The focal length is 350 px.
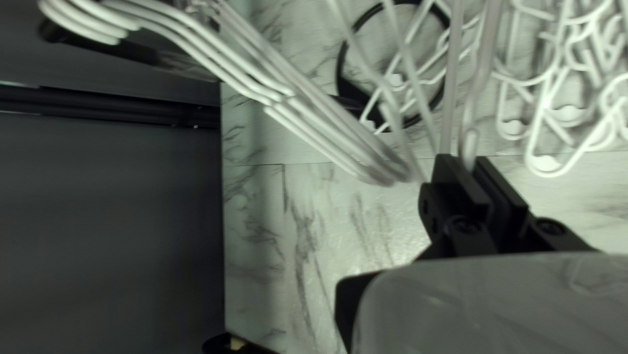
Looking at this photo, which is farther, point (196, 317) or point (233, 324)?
point (196, 317)

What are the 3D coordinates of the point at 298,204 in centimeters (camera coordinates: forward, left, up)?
(54.8, 2.4, -2.7)

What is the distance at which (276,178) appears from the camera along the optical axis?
0.57 metres

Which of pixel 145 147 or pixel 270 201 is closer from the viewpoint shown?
pixel 270 201

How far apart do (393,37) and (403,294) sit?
1.382 feet

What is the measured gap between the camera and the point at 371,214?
0.47 meters

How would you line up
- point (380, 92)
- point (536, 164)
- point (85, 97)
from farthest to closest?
point (85, 97) > point (380, 92) > point (536, 164)

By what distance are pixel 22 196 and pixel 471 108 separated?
2.080ft

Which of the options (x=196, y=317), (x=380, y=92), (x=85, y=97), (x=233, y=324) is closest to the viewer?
(x=380, y=92)

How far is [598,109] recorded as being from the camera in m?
0.31

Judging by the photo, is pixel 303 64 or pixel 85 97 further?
pixel 85 97

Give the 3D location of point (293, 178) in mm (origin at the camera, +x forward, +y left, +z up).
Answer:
(552, 31, 13)

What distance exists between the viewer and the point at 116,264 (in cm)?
62.7

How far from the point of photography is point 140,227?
660 mm

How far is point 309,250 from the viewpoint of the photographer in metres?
0.54

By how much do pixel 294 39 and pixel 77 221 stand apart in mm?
455

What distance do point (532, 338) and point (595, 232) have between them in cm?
32.8

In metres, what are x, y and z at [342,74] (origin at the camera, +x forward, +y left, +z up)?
(0.486, -0.039, 0.151)

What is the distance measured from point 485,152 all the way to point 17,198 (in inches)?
25.18

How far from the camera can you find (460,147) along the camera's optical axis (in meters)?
0.15

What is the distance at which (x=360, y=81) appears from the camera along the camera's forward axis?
47.1 cm

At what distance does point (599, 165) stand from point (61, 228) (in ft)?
2.31

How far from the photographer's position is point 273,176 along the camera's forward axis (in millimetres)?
580
